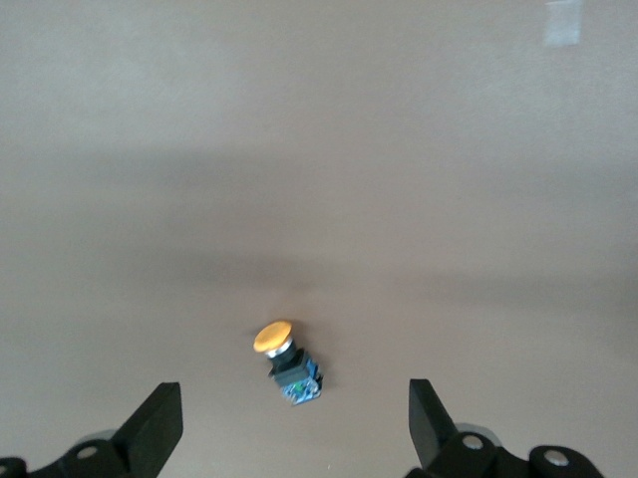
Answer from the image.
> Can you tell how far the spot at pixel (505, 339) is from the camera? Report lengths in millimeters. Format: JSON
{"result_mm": 358}
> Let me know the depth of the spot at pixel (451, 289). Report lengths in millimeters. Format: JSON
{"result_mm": 349}
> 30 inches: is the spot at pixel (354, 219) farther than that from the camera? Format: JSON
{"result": false}
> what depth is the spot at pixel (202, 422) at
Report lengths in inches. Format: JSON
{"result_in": 16.9}
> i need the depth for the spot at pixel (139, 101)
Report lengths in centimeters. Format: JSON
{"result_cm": 32.9}
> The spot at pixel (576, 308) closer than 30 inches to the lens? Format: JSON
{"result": true}
